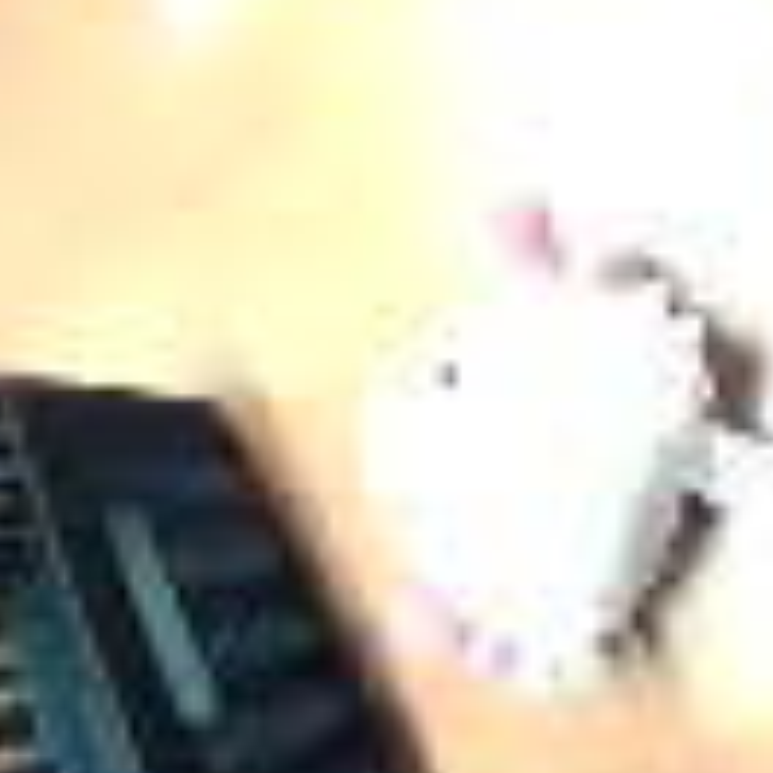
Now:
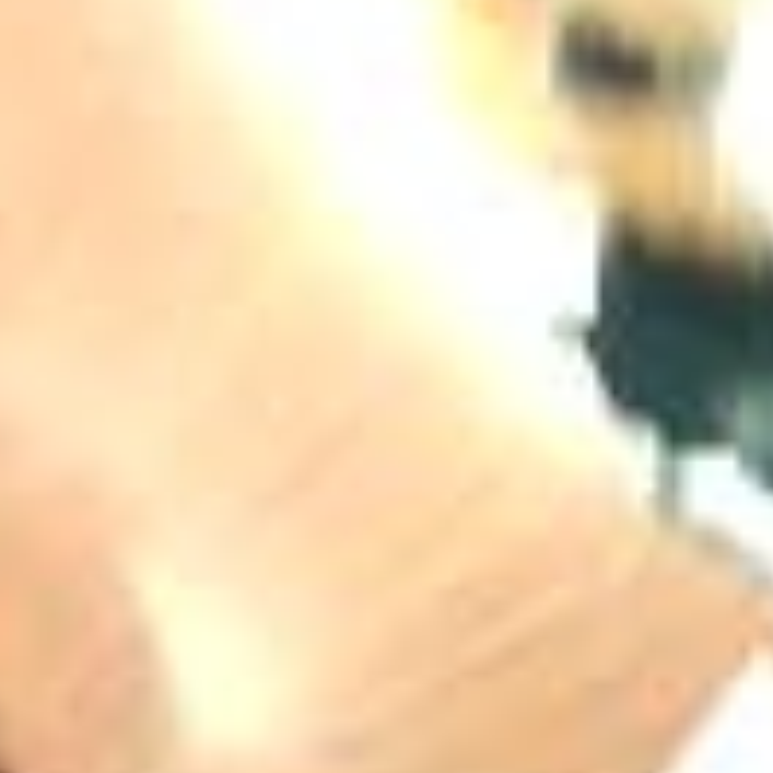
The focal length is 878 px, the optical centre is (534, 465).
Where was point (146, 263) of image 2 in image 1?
out of view
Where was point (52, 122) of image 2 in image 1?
out of view
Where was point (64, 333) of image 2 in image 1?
out of view
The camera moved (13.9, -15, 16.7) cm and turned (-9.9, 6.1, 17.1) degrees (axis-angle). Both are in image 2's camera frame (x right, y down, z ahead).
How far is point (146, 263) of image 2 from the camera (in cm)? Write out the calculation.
In image 1: out of view, so can't triangulate
Depth by eye ≈ 9.3 cm
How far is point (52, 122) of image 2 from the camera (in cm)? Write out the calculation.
In image 1: out of view, so can't triangulate
Depth by eye ≈ 9.1 cm
